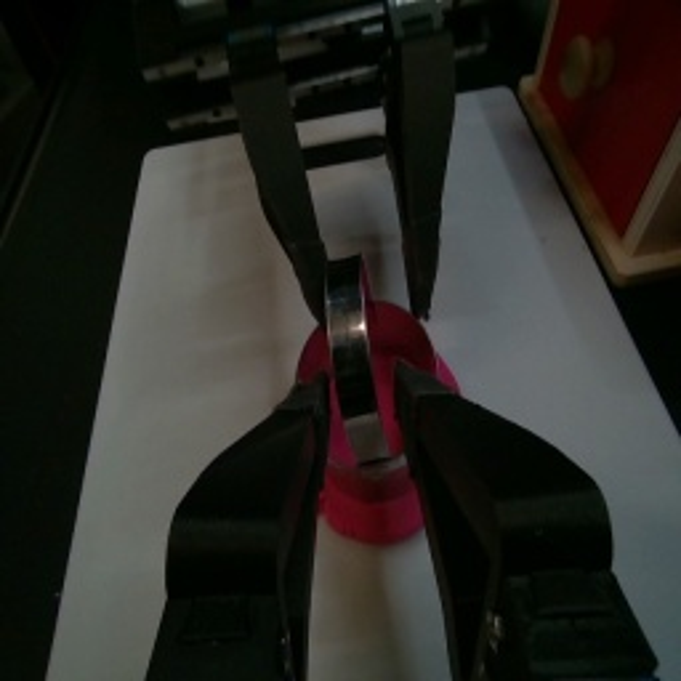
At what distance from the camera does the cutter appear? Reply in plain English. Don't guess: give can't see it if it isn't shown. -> I'd estimate 12.7 cm.
